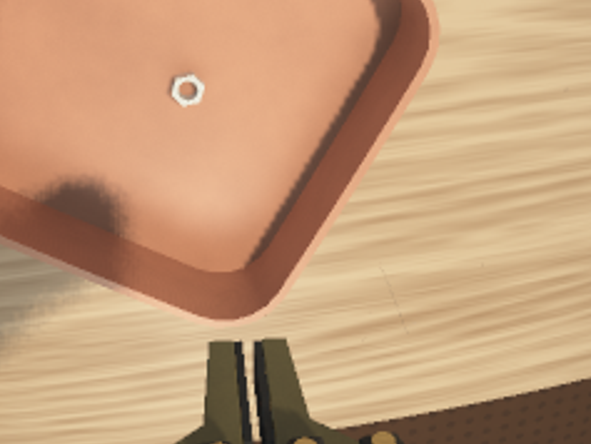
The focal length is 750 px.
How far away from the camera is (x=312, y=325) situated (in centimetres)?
40.0

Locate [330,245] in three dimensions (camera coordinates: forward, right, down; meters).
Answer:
(0.378, 0.018, 0.012)

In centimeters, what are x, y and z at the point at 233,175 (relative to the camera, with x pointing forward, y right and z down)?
(34.8, -2.9, -2.1)

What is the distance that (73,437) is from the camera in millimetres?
418

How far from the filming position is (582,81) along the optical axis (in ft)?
1.161

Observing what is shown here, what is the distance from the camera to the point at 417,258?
1.276 feet

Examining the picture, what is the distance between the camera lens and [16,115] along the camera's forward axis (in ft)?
1.044

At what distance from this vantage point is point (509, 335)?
0.425 meters

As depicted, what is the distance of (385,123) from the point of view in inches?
11.92

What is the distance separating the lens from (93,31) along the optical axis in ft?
1.003

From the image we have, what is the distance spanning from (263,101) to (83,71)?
8.1 cm

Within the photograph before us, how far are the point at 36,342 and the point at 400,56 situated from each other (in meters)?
0.238
